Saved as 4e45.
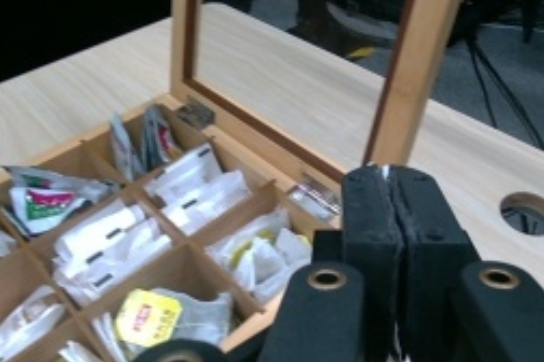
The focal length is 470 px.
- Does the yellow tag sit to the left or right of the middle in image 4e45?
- left
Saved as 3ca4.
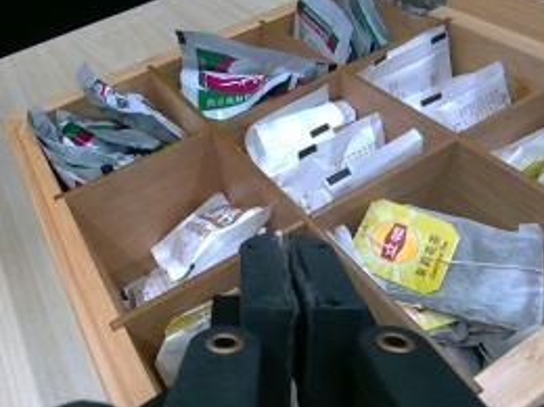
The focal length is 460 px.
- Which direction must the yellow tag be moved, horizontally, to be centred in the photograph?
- left
